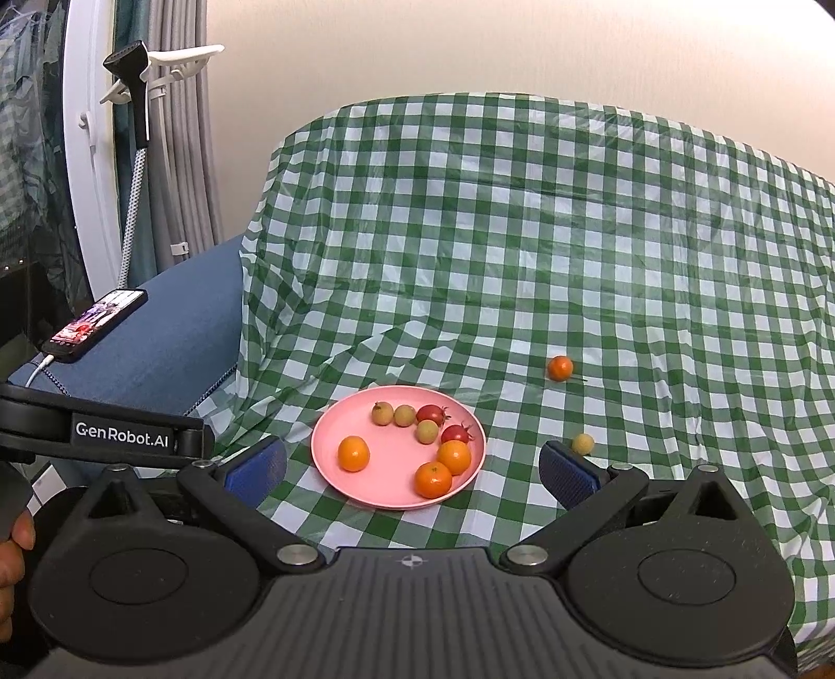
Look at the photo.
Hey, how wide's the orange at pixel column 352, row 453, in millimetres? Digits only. 35
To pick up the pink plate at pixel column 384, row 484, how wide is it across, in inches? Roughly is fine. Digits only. 8
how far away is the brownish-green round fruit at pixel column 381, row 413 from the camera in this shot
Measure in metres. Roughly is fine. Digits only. 0.47
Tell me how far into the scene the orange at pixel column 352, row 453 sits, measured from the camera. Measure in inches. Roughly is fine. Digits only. 16
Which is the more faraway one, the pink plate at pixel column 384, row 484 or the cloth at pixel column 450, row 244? cloth
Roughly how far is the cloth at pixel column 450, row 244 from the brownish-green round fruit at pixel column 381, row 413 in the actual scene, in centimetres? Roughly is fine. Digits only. 37
